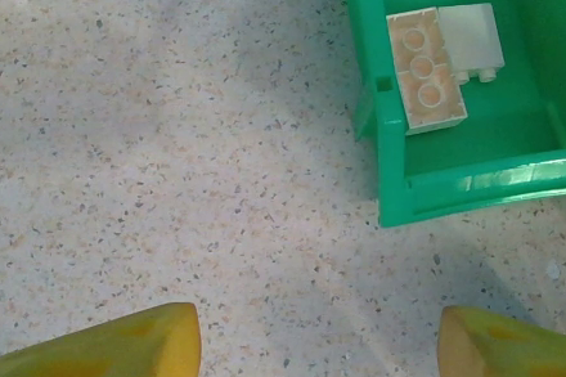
what length is the white lego at (467, 26)
[m] -> 0.043 metres
Give me the range from the camera to the white lego at (467, 26). [m] -> 0.276 metres
